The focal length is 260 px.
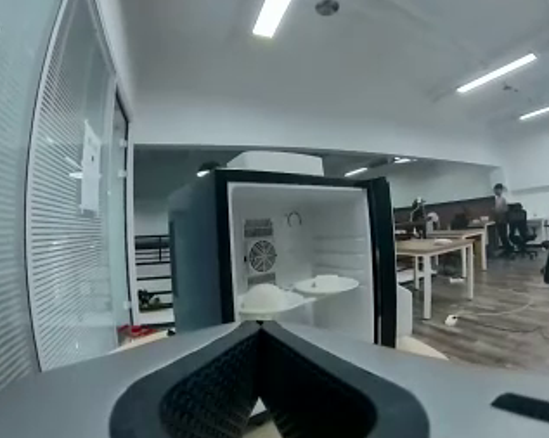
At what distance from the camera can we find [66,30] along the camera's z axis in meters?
0.793

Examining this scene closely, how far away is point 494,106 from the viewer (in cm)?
457.4

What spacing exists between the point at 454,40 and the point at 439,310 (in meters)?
3.615

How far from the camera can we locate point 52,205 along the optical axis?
0.834 meters

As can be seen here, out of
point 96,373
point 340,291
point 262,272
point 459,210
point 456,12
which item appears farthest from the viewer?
point 459,210

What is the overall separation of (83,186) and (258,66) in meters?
2.965

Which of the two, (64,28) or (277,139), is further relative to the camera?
(277,139)

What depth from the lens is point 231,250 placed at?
1.375 ft

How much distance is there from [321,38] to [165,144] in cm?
239.4

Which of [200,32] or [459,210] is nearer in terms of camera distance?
[200,32]

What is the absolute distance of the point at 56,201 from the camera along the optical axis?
861 mm

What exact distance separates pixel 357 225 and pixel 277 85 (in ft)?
10.719

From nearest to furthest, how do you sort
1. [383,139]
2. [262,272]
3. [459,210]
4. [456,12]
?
[262,272] < [456,12] < [383,139] < [459,210]

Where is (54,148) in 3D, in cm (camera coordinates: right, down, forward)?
(-88.6, -27.4, 83.2)

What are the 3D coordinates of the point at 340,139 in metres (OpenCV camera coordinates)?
(0.948, -1.124, 3.589)

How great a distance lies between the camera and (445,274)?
405.2 cm

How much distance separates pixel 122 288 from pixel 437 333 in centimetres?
301.3

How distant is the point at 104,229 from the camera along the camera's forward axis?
1581mm

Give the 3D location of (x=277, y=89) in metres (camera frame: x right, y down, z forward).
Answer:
(0.064, -1.778, 3.336)

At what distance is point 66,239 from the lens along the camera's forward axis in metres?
0.963

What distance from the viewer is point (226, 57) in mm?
3059

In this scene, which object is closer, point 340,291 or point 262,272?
point 340,291

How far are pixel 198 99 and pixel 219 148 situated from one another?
67.9 centimetres
